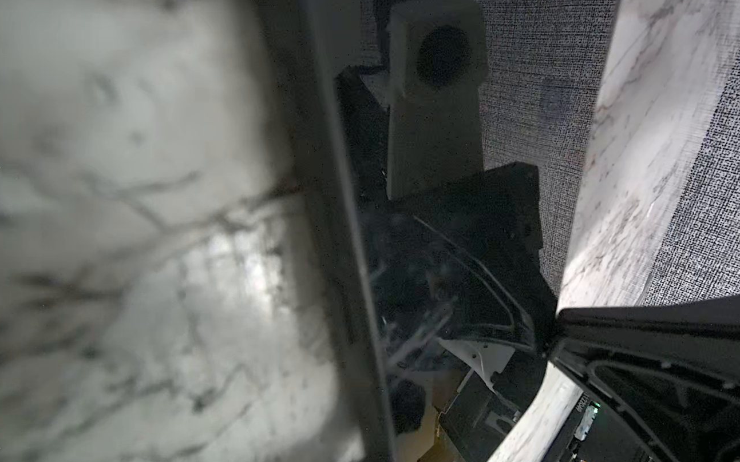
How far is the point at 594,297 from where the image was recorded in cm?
23.6

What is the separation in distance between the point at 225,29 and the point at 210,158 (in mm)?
12

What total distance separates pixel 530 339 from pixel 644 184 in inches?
7.50

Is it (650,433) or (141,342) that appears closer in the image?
(141,342)

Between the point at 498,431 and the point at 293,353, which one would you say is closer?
the point at 293,353

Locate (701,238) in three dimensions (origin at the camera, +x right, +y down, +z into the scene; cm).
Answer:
(48.8, 0.8, 49.0)

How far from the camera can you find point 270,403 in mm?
63

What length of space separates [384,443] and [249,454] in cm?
2.9

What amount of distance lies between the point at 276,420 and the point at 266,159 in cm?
4.0

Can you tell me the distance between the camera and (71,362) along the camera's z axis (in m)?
0.043

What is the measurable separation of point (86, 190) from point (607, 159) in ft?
0.552

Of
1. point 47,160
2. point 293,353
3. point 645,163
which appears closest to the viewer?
point 47,160

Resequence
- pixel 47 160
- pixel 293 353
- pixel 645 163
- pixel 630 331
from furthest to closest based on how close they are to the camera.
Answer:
1. pixel 645 163
2. pixel 630 331
3. pixel 293 353
4. pixel 47 160

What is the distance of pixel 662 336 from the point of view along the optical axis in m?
0.097

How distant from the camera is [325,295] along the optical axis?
0.064 meters

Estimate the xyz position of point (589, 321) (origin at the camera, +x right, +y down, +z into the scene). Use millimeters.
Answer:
(69, 26, 108)

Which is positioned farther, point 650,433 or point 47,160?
point 650,433

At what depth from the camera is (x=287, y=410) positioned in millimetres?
66

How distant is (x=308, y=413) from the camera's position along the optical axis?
70 mm

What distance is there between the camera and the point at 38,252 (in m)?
0.039

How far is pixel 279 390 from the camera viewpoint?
6.3 centimetres

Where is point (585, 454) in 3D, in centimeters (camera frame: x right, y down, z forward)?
(22.5, 22.0, 35.1)
